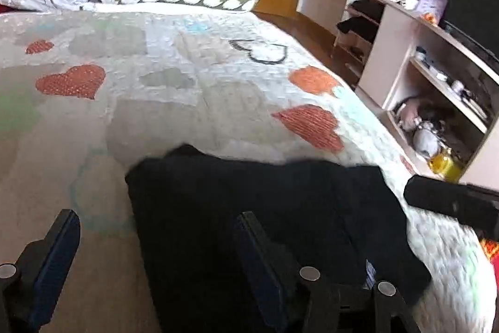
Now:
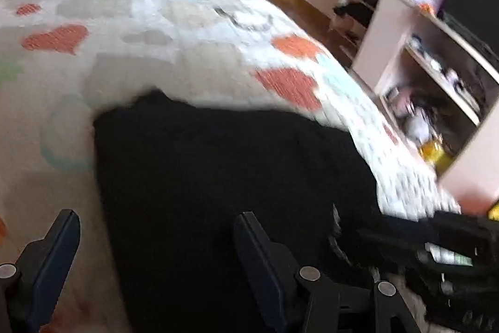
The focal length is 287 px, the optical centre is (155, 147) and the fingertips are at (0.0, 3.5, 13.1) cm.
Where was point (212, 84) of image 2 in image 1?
[236, 129]
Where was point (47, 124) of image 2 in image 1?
[74, 181]
